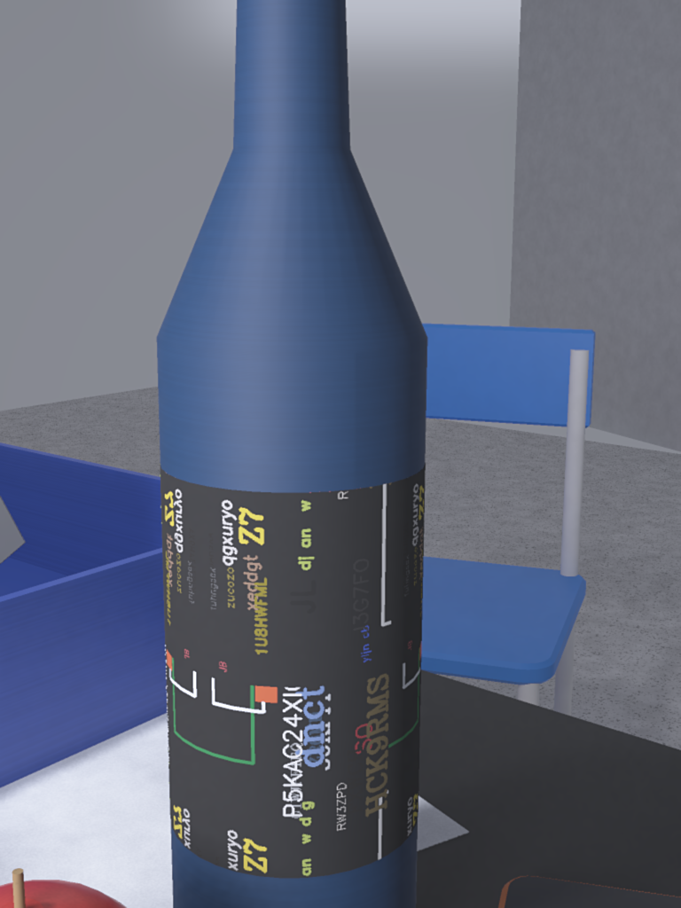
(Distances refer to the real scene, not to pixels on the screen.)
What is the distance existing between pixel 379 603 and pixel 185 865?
10.0cm

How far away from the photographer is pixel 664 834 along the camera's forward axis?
0.421 metres

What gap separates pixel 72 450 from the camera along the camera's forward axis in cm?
494.0

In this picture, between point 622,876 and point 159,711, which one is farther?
point 159,711

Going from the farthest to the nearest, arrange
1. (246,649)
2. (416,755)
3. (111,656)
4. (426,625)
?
(426,625)
(111,656)
(416,755)
(246,649)

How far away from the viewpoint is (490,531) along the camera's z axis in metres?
3.760

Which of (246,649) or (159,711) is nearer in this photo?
(246,649)

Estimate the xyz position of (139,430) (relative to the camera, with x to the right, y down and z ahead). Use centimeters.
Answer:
(-93.0, -10.9, 538.5)

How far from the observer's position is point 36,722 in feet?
1.513

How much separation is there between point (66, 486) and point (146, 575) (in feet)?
0.677

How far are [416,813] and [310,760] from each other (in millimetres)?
52

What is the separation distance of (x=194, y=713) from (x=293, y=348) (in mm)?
107

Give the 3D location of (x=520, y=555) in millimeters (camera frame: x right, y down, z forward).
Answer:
(544, 306, 3507)

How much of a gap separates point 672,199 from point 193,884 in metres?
4.917

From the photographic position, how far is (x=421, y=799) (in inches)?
17.50

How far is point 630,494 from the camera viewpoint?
424.9 centimetres

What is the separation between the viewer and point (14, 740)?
17.87 inches

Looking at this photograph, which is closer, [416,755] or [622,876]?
[416,755]

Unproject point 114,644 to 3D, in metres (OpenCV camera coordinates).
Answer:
(-0.095, 0.080, 0.488)

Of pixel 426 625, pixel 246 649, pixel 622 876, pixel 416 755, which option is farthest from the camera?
pixel 426 625

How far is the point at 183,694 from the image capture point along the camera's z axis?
32.6cm

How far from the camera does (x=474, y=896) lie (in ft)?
1.258

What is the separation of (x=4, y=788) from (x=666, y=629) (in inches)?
104.29
